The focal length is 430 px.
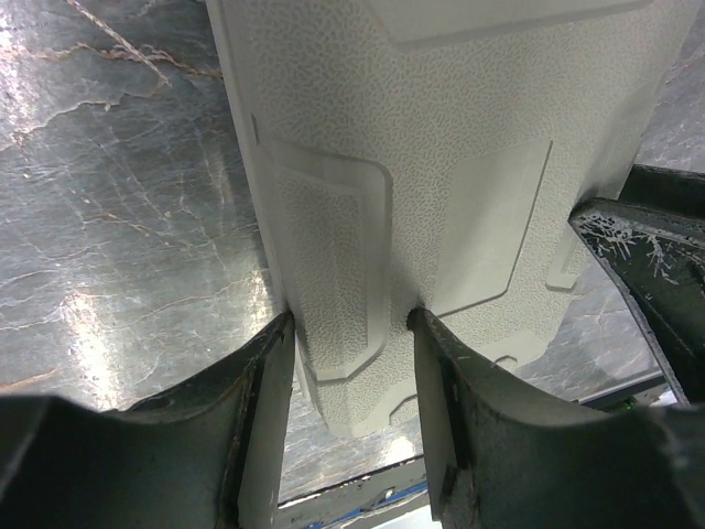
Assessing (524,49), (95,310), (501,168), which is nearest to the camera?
(524,49)

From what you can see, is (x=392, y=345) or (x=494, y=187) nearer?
(x=494, y=187)

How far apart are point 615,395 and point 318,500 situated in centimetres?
35.2

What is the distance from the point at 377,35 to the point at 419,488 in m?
0.412

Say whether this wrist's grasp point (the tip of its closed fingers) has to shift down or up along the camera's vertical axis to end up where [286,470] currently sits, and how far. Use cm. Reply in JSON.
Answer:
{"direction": "down", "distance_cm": 11.4}

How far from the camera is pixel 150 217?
135 mm

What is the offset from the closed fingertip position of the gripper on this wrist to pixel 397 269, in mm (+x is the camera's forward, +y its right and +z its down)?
(-22, 13, -19)

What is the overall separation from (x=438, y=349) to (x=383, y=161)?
4.8 centimetres

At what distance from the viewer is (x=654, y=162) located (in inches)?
8.97

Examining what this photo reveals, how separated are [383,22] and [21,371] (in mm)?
166

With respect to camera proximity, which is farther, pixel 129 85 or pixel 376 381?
pixel 376 381

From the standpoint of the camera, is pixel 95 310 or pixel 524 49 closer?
pixel 524 49

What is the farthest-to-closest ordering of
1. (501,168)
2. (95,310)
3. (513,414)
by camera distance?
(95,310) > (501,168) > (513,414)

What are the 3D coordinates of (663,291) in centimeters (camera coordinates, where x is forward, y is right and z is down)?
(13.2, 9.4, 0.8)

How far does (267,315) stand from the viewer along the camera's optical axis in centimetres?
18.4

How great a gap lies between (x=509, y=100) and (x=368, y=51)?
0.135 ft

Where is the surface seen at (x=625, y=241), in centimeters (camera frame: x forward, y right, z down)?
(13.4, 8.3, -0.7)

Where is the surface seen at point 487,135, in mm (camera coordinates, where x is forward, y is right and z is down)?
(109, 33, -33)

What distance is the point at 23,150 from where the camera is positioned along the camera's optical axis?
0.110 metres

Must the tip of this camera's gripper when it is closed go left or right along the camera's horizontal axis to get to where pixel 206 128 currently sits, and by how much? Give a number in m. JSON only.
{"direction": "left", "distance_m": 0.042}

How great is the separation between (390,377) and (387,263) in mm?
58

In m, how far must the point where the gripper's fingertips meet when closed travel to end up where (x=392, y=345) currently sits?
0.016

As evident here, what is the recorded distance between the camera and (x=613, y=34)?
10.5cm

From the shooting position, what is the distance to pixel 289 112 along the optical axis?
8.8 cm

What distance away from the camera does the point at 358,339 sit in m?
0.141

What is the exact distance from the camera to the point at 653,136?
0.699 ft

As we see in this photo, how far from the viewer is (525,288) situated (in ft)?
0.538
